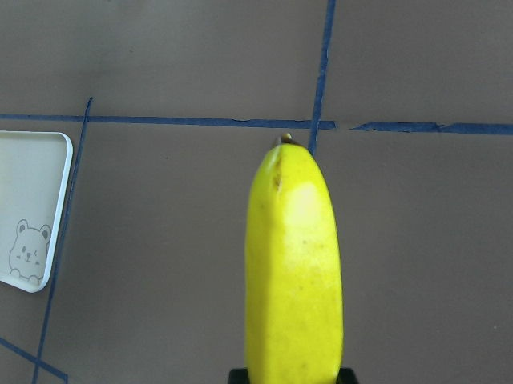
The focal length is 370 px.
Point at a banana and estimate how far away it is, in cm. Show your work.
Position in the image: (294, 320)
Edges: (245, 259), (339, 259)
Size in pixels = 339 - 245 = 94 px
True size ≈ 3.2 cm
Depth = focal length * true size / size in pixels = 370 * 3.2 / 94 = 12.6 cm
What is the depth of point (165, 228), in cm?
50.3
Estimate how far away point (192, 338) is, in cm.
45.8
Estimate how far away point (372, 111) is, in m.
0.394
